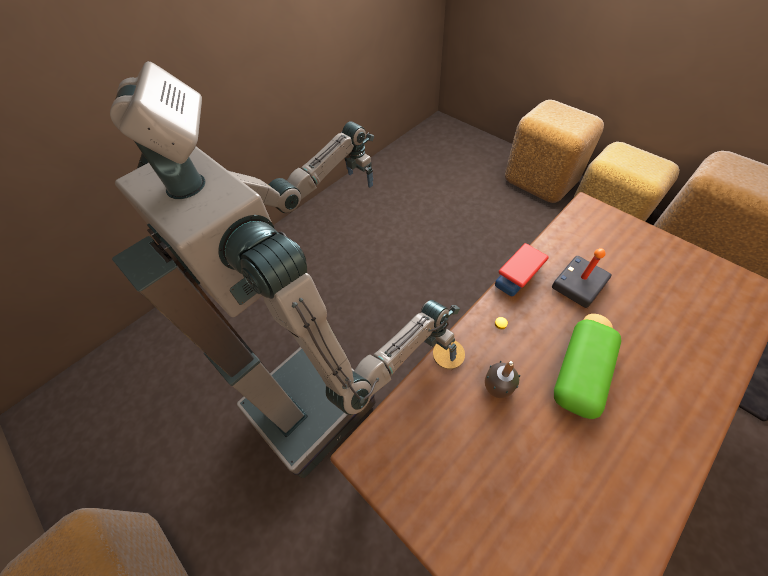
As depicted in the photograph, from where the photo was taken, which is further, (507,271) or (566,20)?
(566,20)

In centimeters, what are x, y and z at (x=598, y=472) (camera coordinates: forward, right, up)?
(109.6, 63.2, -54.3)

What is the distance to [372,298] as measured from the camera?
7.873ft

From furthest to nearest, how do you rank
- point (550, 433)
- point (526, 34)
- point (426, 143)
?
point (426, 143) → point (526, 34) → point (550, 433)

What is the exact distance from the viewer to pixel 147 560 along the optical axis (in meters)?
1.430

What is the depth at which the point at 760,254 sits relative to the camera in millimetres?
2026

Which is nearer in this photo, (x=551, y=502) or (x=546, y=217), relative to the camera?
(x=551, y=502)

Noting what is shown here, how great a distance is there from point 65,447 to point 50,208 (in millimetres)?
1250

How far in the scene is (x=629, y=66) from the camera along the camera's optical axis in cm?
228.3

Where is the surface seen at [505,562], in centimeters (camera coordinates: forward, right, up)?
(99.0, 32.3, -73.0)

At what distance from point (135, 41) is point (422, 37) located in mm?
2045

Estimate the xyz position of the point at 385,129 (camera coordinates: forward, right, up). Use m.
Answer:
(3.147, 0.013, 1.340)

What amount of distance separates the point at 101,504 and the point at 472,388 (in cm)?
190.8

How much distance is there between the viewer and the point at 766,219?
6.269 feet

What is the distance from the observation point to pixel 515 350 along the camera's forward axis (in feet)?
4.342

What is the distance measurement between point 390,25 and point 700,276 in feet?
7.913

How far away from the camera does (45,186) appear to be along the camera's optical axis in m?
1.669

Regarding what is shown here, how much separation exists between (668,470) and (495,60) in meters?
2.877

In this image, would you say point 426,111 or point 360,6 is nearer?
point 360,6

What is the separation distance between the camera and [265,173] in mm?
2501

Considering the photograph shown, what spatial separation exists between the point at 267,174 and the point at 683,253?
2331 millimetres

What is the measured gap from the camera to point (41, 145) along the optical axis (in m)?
1.581

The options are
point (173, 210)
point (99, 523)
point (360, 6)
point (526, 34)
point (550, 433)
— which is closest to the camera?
point (173, 210)
